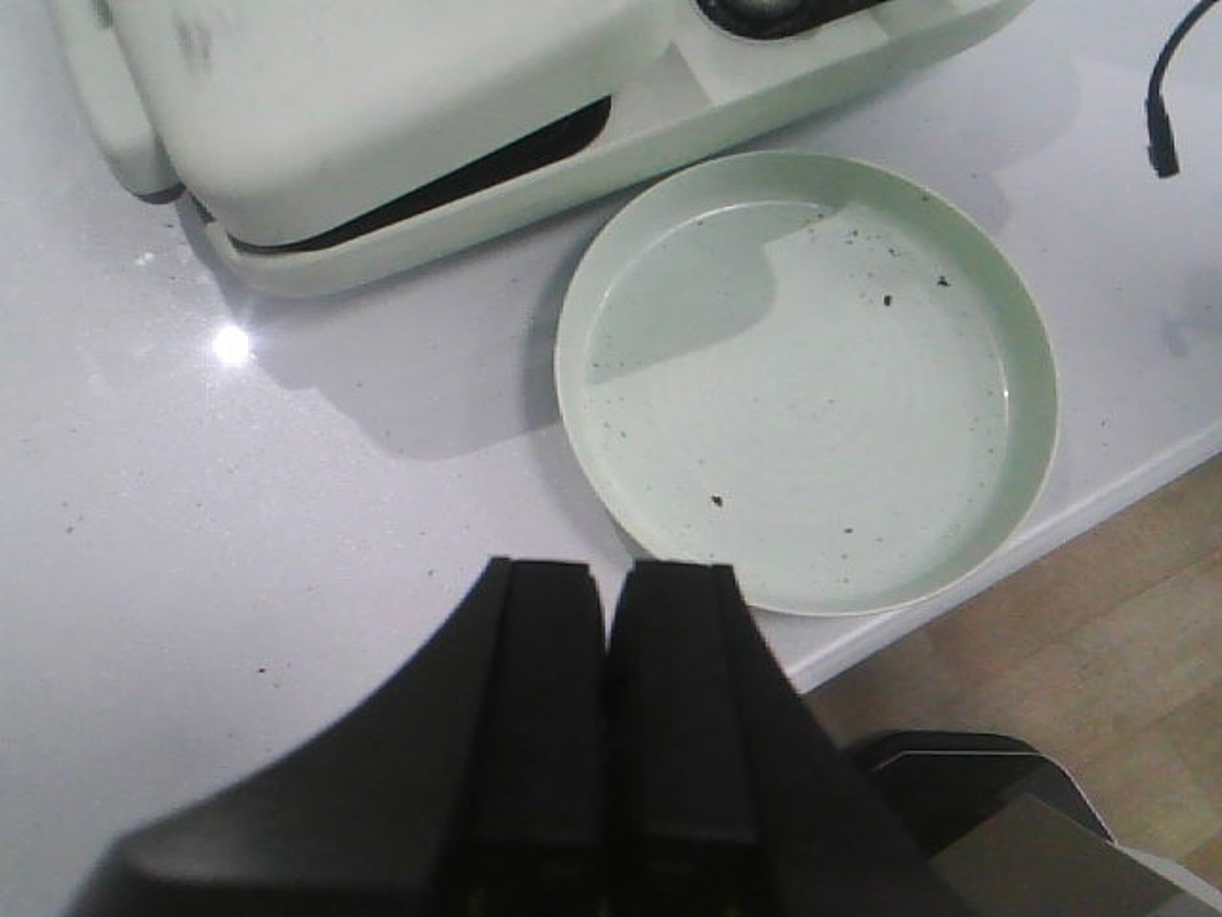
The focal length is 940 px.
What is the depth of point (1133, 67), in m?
0.433
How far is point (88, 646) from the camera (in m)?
0.321
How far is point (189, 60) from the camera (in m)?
0.279
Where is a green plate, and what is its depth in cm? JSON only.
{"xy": [802, 383], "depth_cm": 36.7}
